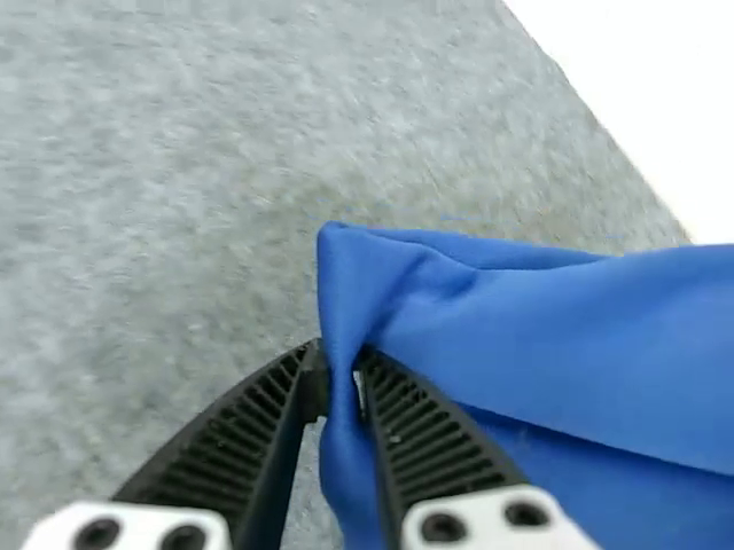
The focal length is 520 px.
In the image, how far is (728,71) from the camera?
361mm

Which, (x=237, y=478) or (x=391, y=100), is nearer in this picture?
(x=237, y=478)

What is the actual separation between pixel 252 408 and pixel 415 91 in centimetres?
27.7

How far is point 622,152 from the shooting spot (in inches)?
14.96

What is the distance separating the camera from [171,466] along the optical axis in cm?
8.7

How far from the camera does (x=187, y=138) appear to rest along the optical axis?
0.864 ft

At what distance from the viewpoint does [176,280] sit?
23.0 cm

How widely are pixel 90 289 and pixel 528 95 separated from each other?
309 mm

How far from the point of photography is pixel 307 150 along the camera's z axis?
28.6 centimetres

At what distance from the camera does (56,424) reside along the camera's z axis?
0.629ft

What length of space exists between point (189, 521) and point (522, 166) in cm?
31.4

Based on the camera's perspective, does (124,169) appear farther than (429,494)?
Yes

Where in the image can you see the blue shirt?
[539,331]

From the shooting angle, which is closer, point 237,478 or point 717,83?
point 237,478

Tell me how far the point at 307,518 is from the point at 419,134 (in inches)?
8.72

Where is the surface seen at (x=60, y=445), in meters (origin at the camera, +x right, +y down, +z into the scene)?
(-0.106, 0.064, 0.189)

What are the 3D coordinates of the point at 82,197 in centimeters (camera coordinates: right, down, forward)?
(-12.1, -3.2, 23.2)

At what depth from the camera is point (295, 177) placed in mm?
275
